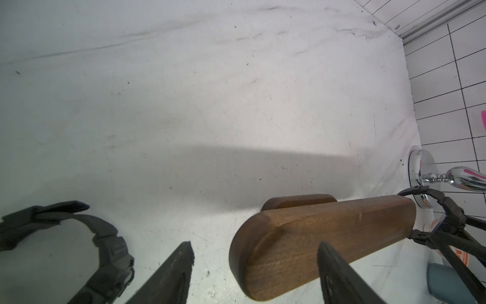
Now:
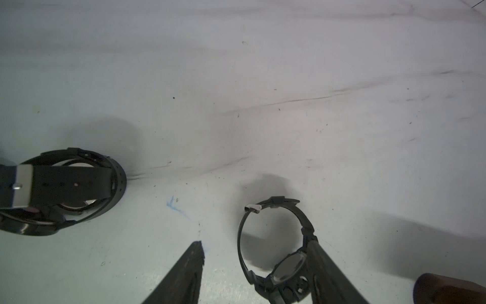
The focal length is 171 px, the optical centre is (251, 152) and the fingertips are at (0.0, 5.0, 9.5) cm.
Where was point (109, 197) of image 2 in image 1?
out of view
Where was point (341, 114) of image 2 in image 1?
[150, 65]
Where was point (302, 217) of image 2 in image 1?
[97, 224]
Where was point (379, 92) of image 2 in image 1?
[199, 32]
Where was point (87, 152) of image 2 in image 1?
out of view
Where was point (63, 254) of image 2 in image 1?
out of view
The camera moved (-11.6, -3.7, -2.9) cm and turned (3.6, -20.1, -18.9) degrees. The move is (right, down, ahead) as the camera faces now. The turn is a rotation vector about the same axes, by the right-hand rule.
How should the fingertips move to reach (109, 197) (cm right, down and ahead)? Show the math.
In image 1: out of view, so can't triangulate
Depth by eye: about 13.2 cm
Right of the camera: about -11.0 cm
Down from the camera: about 3.2 cm
Offset = (right, down, depth) - fingertips = (-11.0, 3.2, 13.2) - (0.0, 5.0, 9.5) = (-11.0, -1.8, 3.7) cm
Between the fingers? no
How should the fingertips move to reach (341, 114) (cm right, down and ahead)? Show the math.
In image 1: (150, 65)
Lens distortion: small
With the camera's turn undone = (150, 65) rotated by (-3.6, 20.1, 18.9) degrees = (247, 71)
Parallax in x = 247 - 341 = -94 px
Pixels from centre = 247 - 251 = -4 px
Depth = (focal length * move right - pixels from centre * move ahead) / parallax = (171 * (-11.6) - (-4) * (-2.9)) / (-94) = (-1983.6 - 11.6) / (-94) = -1995.2 / (-94) = 21.2 cm
Right of the camera: about 11.2 cm
Down from the camera: about -4.5 cm
Offset = (right, down, depth) - fingertips = (11.2, -4.5, 21.2) - (0.0, 5.0, 9.5) = (11.2, -9.5, 11.7) cm
Between the fingers? no
